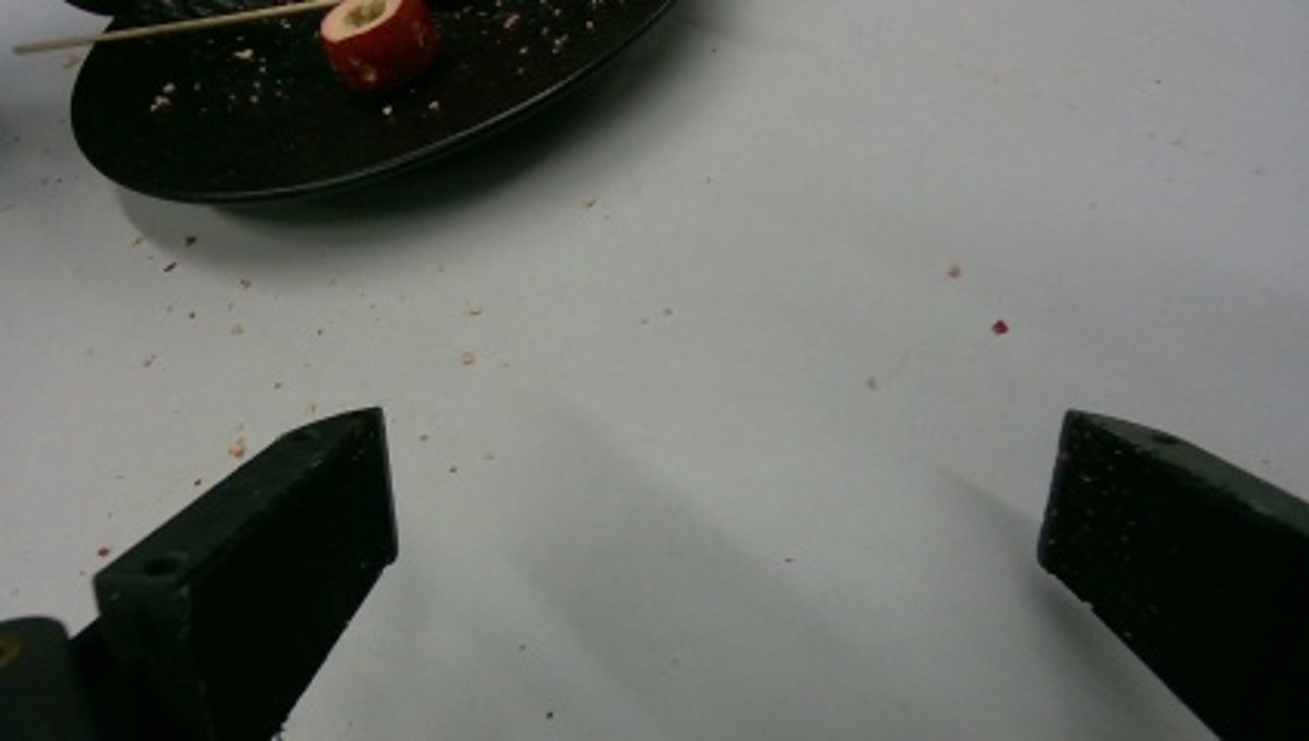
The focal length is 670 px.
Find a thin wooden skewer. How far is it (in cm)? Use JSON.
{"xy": [38, 44], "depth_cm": 28.2}
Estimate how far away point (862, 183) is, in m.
0.15
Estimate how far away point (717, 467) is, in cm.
12.0
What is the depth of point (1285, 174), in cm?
13.0
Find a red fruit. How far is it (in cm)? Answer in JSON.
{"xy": [378, 32], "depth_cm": 17.9}
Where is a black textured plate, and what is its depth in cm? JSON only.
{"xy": [220, 118], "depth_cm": 19.7}
